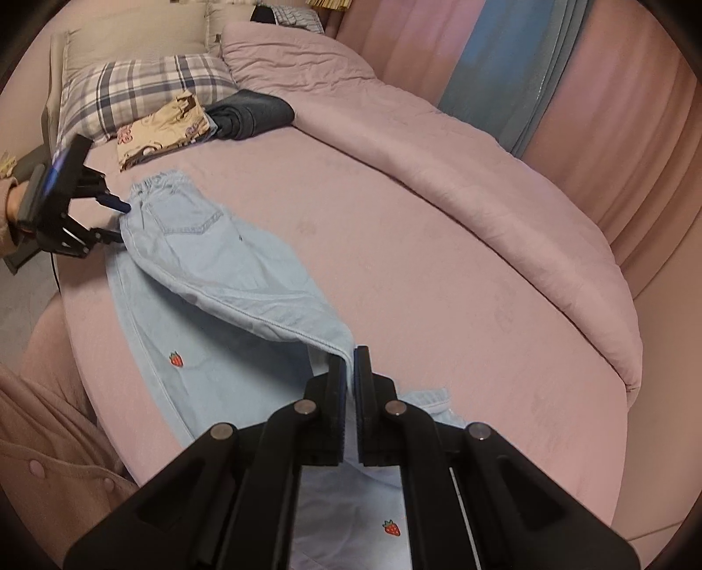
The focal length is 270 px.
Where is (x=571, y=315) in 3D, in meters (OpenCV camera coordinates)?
(0.474, 0.057, 0.431)

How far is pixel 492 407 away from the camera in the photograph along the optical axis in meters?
0.271

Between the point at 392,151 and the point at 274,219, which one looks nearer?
the point at 274,219

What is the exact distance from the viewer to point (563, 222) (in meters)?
0.619

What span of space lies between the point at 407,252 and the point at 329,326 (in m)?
0.297

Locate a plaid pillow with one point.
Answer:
[145,87]

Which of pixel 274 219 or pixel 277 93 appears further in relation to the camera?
pixel 277 93

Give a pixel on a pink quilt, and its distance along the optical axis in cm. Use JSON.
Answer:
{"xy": [461, 174], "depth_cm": 53.4}

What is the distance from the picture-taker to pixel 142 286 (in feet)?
0.772

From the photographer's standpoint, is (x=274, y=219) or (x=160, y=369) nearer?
(x=160, y=369)

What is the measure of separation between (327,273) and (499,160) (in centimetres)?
84.2

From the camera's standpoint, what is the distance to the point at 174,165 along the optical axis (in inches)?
16.12

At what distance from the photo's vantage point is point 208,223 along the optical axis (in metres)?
0.289

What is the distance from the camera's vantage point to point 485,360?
12.45 inches

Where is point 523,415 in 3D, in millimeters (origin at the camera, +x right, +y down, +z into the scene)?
(227, 168, 271)

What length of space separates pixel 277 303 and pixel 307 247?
0.211m

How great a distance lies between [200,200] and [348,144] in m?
0.404

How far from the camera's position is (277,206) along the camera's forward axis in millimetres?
403

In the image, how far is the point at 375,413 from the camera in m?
0.079
